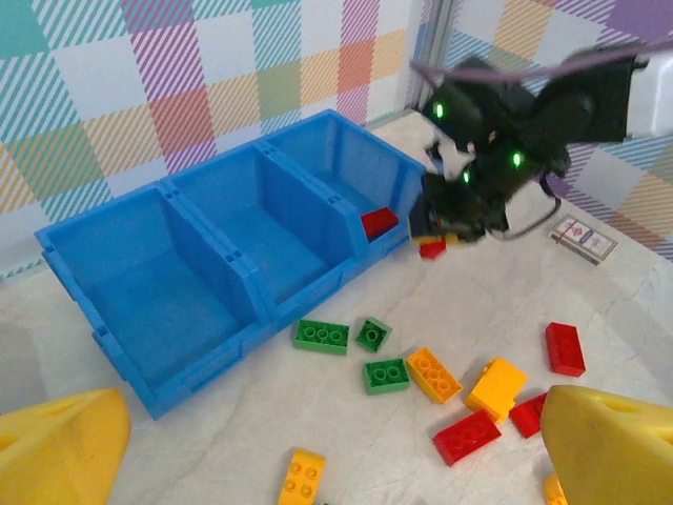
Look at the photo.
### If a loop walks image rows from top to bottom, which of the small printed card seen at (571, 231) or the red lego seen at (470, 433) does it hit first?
the small printed card

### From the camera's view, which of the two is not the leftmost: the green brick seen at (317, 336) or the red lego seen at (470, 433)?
the red lego

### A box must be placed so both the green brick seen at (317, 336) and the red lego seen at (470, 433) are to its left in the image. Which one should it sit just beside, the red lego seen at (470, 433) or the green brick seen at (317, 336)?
the red lego

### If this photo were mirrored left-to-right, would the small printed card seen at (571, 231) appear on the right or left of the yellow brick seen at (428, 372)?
left

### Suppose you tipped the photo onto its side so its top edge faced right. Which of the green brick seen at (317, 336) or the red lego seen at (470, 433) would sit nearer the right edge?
the green brick

